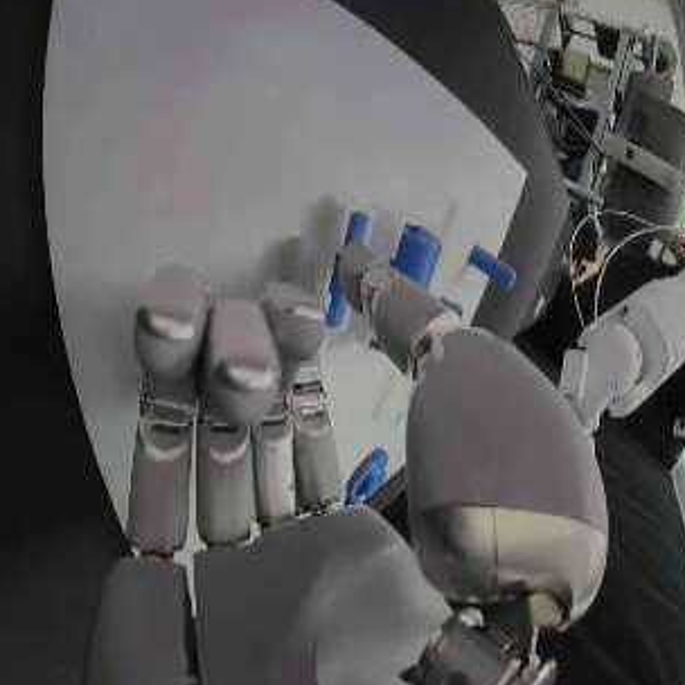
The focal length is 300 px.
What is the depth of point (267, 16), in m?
0.077
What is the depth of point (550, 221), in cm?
47.8
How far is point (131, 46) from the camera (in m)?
0.057
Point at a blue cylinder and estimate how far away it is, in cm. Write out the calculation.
Pixel: (420, 251)
Edges: (397, 247), (435, 261)
Size in the image = sqrt((435 - 397)**2 + (261 - 247)**2) = 40 px
True size ~ 2.1 cm
Distance = focal length * true size / size in the image = 300 * 2.1 / 40 = 15.8 cm
